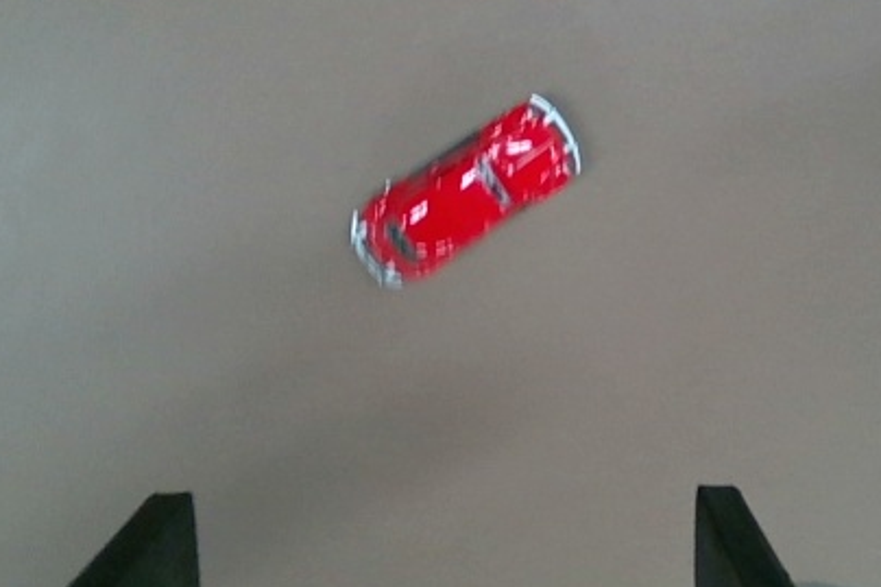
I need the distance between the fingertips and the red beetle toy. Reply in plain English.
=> The straight-line distance between the gripper tips and the red beetle toy is 24.4 centimetres.
